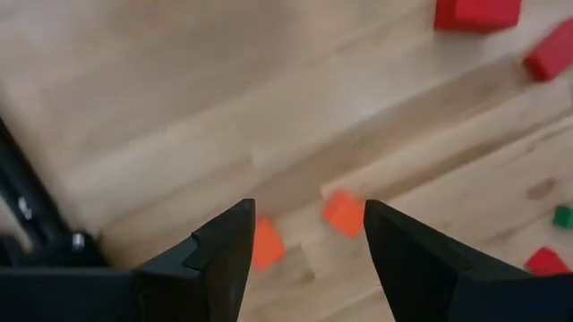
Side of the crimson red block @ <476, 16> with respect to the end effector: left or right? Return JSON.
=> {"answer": "right"}
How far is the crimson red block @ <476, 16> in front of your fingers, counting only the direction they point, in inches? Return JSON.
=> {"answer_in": 6.9}
